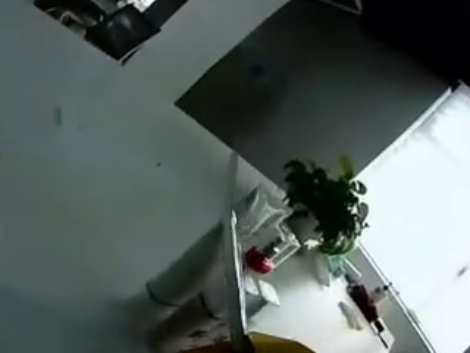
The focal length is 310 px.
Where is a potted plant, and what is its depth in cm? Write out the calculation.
Pixel: (328, 200)
Opposite edges: (324, 168), (331, 255)
Apparent size = sqrt((331 - 324)^2 + (255 - 168)^2) = 87 px
Physical size ≈ 31.5 cm
Depth = focal length * physical size / apparent size = 310 * 31.5 / 87 = 112.2 cm
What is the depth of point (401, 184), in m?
2.334
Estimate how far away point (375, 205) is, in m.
2.418
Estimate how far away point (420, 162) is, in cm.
228.6
